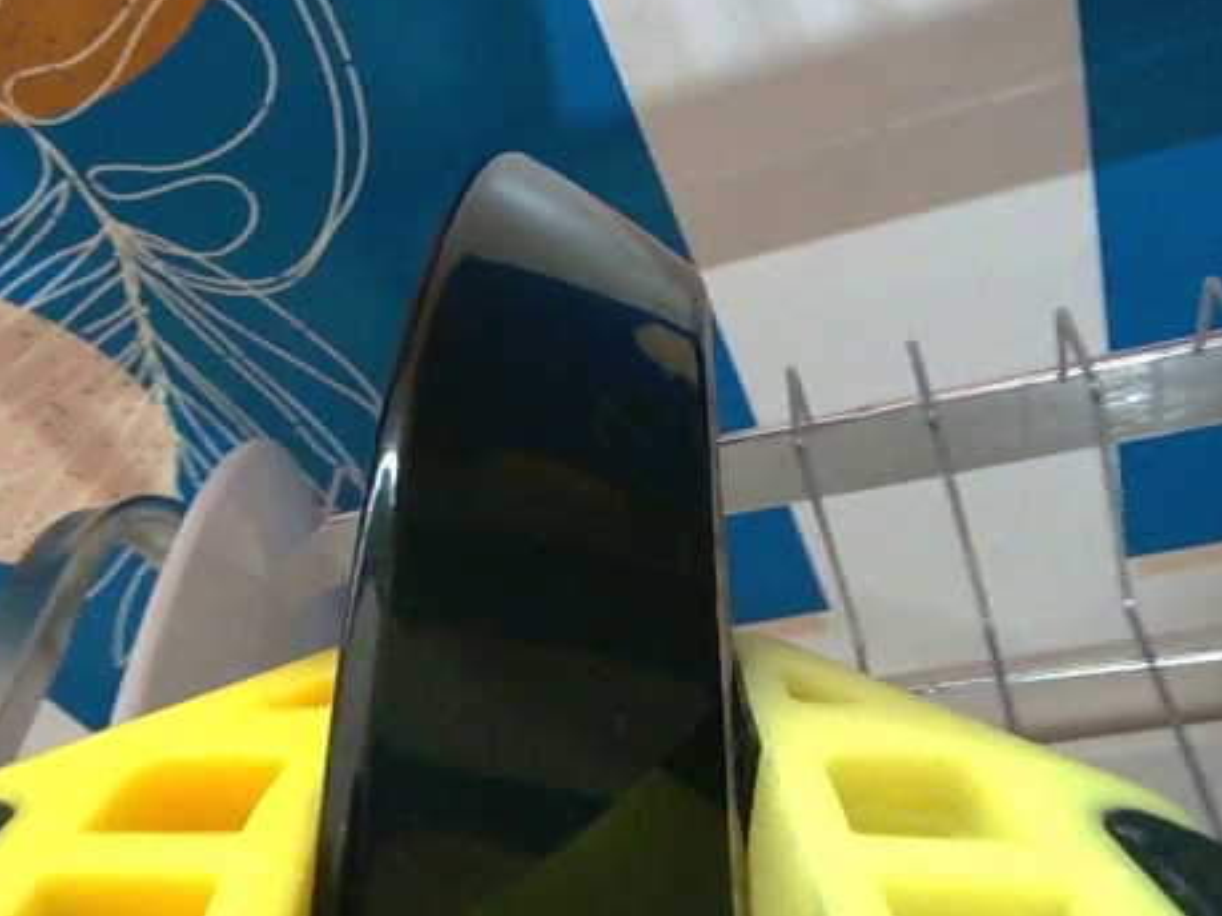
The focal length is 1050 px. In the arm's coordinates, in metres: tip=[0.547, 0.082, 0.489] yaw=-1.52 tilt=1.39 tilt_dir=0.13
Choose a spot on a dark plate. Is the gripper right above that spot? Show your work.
Dark plate: at (533, 563)
Where the gripper would land: (555, 693)
Offset right in the picture ≈ 0.008 m, ignoring height (the point only appears left of the landing spot because of the viewpoint)
Offset up in the picture ≈ -0.004 m
Picture right, in the arm's axes = (cos(yaw), sin(yaw)) = (cos(-1.52), sin(-1.52)) = (0.051, -0.999)
Picture up, in the arm's axes = (-sin(yaw), cos(yaw)) = (0.999, 0.051)
Move = offset right × picture right + offset up × picture up = 0.008 × (0.051, -0.999) + (-0.004) × (0.999, 0.051) = (-0.004, -0.008) m
New position = tip + move = (0.547, 0.082) + (-0.004, -0.008) = (0.543, 0.074) m
Length of the move = √((-0.004)² + (-0.008)²) = 0.009 m
Lined up (within 0.02 m)? 0.009 < 0.02, so yes
